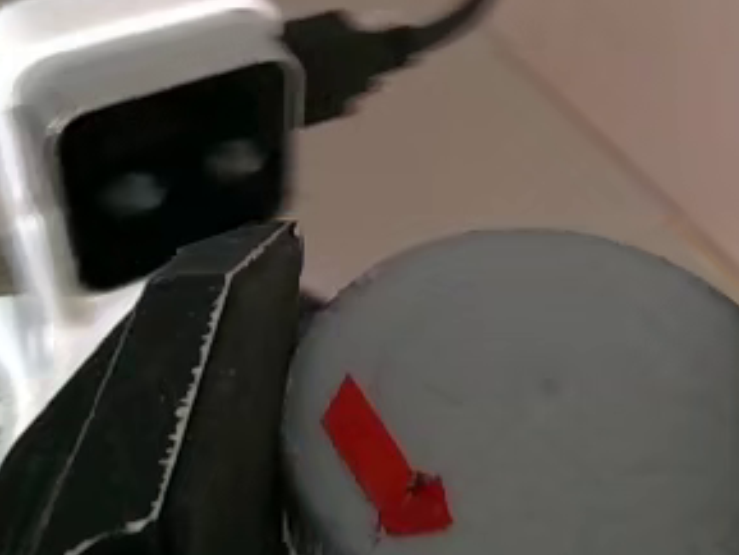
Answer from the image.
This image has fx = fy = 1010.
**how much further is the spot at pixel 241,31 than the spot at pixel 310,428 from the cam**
67 mm

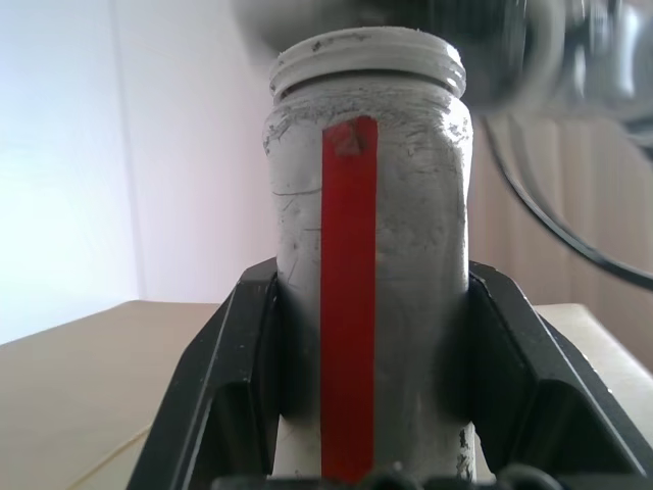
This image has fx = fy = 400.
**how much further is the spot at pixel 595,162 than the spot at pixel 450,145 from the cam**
757 mm

